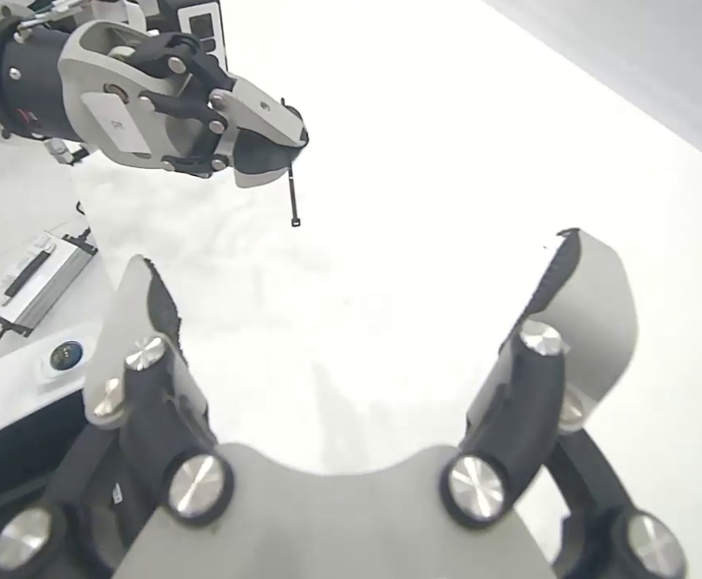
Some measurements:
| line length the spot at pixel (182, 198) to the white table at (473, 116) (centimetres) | 33.2 |
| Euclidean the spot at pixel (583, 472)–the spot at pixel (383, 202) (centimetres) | 30.5 |
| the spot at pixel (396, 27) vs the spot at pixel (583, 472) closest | spot at pixel (583, 472) |
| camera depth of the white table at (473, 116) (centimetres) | 39.0 |
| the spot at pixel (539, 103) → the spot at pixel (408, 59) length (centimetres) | 16.7 |
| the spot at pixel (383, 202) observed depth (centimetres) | 35.9 |
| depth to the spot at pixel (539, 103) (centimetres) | 39.3 |
